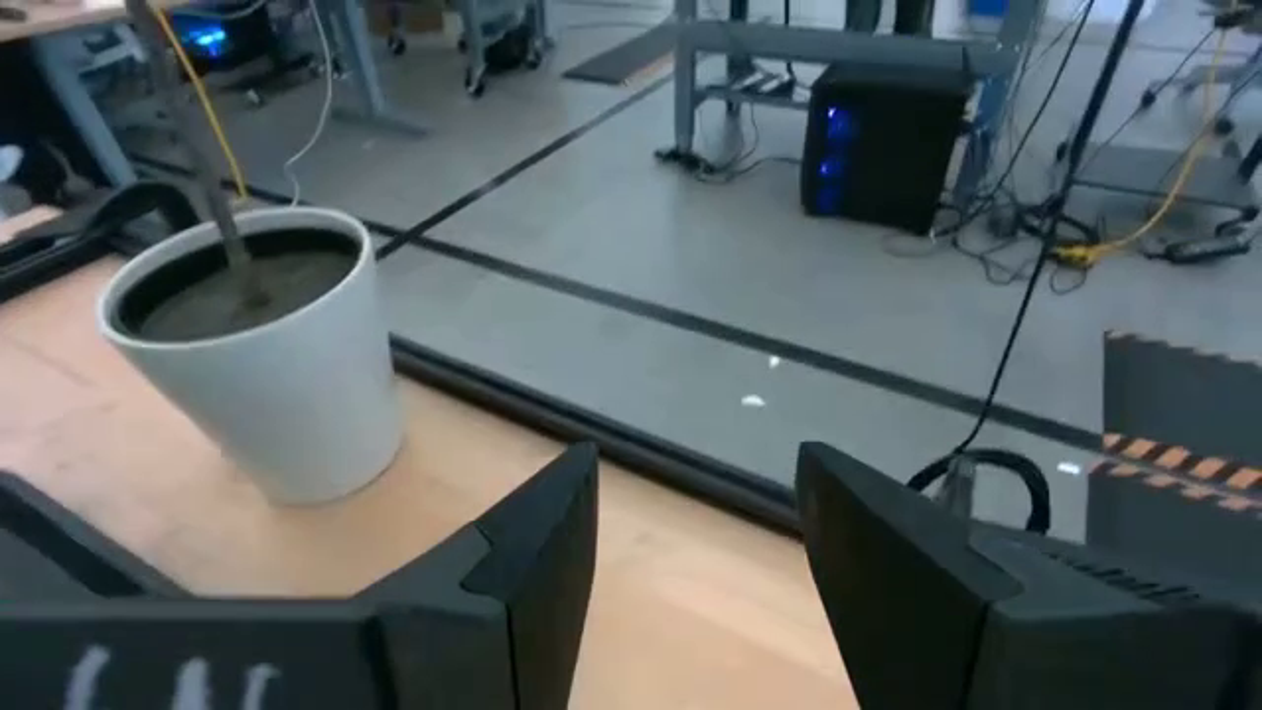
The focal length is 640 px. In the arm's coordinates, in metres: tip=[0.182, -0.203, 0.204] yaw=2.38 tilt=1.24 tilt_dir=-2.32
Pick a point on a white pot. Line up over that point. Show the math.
White pot: at (282, 385)
Going straight down, the gripper lands: below the image
Error right in the image: about -0.184 m
Error up in the image: about 0.154 m
Image right, in the arm's axes = (cos(yaw), sin(yaw)) = (cos(2.38), sin(2.38)) = (-0.724, 0.690)
Image up, in the arm's axes = (-sin(yaw), cos(yaw)) = (-0.690, -0.724)
Move = error right * image right + error up * image up = -0.184 * (-0.724, 0.690) + 0.154 * (-0.690, -0.724) = (0.027, -0.238) m
Target = tip + move = (0.182, -0.203) + (0.027, -0.238) = (0.209, -0.441) m
Distance to move = sqrt(0.027^2 + (-0.238)^2) = 0.240 m
Lined up to begin with (within 0.02 m)? 0.240 >= 0.02, so no
